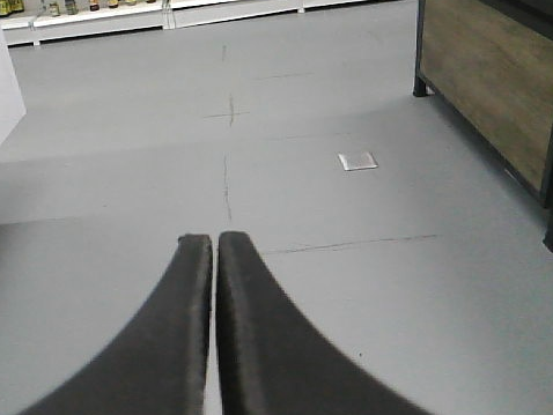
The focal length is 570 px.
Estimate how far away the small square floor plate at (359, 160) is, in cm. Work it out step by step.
Physical span ~ 11.6 cm
Edge pixels: (341, 162), (374, 159)
Apparent span = sqrt((374 - 341)**2 + (162 - 159)**2) = 33 px
Distance = focal length * physical span / apparent span = 570 * 11.6 / 33 = 200.4 cm
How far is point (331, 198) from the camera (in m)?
1.83
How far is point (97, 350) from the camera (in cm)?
137.2
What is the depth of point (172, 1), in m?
3.98
